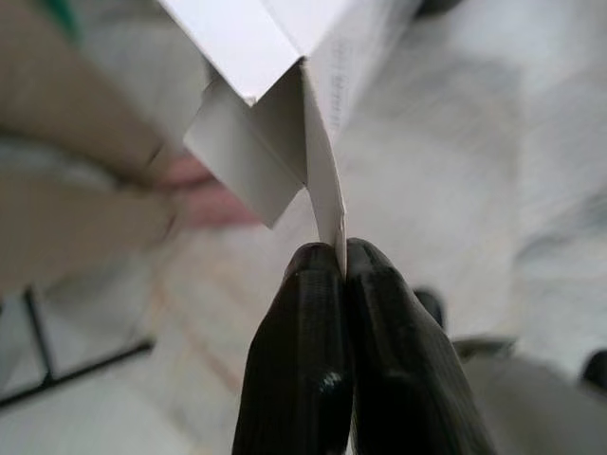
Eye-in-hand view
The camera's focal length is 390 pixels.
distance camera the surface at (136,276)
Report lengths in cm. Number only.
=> 83.1
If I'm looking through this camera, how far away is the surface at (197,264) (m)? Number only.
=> 0.792
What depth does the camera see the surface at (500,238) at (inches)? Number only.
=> 24.4
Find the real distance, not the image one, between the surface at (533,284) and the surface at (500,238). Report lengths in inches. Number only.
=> 3.5
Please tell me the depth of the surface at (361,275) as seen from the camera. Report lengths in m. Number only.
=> 0.073
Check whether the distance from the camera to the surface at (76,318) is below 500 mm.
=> No
